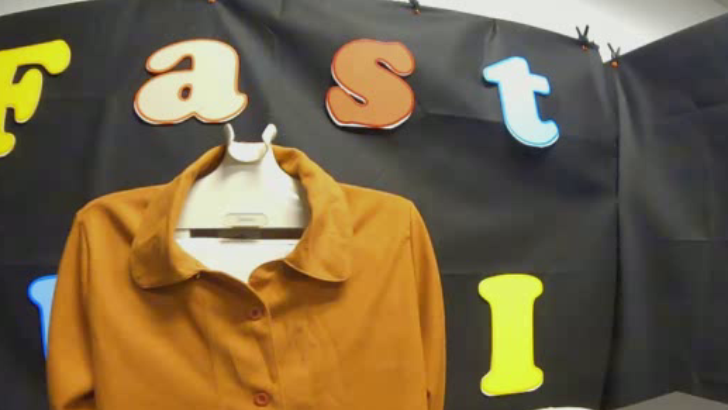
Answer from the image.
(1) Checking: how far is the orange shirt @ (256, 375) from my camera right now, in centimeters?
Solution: It's 40.7 centimeters away.
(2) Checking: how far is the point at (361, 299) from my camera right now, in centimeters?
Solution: It's 46.1 centimeters away.
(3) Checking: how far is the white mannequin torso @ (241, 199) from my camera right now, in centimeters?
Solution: It's 48.4 centimeters away.
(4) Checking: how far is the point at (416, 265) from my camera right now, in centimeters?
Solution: It's 50.0 centimeters away.
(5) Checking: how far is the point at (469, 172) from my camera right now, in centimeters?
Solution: It's 103.3 centimeters away.
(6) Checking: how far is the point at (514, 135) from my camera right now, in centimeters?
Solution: It's 107.3 centimeters away.
